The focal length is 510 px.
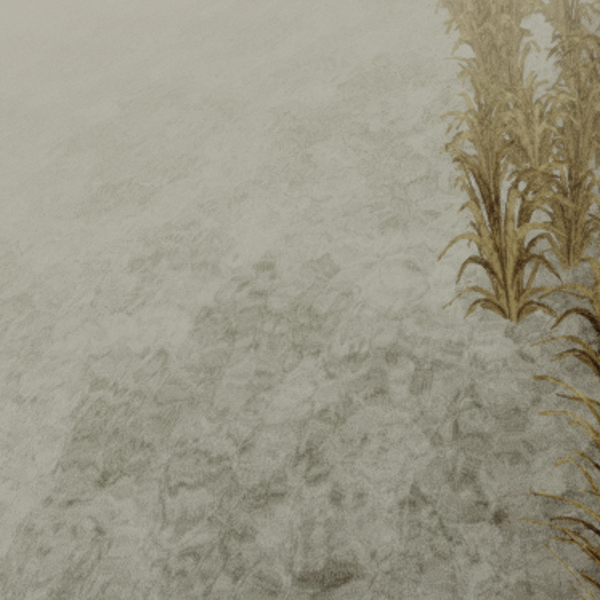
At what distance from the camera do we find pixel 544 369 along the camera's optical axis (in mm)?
4211

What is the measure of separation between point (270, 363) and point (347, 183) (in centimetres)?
283

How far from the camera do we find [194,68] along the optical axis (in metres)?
11.2

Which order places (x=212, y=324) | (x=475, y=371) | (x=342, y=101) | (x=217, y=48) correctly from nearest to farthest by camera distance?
1. (x=475, y=371)
2. (x=212, y=324)
3. (x=342, y=101)
4. (x=217, y=48)

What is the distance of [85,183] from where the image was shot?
908 cm

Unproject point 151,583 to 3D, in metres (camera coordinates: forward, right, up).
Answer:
(4.27, -1.12, -2.16)

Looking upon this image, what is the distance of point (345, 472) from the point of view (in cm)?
427

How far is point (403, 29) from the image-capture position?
373 inches

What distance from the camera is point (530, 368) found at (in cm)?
426

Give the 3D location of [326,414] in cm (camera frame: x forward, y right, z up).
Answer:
(466, 25, -100)

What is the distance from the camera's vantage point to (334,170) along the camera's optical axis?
23.2 feet

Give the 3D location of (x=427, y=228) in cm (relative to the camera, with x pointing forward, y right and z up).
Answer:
(574, 148, 83)

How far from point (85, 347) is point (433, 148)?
5033 millimetres

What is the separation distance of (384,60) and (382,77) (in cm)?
68

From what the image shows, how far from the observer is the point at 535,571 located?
340 centimetres

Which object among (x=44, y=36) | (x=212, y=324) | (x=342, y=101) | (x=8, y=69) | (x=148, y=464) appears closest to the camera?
(x=148, y=464)

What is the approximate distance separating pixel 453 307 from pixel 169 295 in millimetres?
3410

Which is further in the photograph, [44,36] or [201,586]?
[44,36]

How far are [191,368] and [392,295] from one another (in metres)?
2.22

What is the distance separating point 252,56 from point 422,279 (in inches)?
304

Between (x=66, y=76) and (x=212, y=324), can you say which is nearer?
(x=212, y=324)

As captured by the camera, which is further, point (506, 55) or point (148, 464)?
point (506, 55)

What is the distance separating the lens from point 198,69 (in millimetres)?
11110
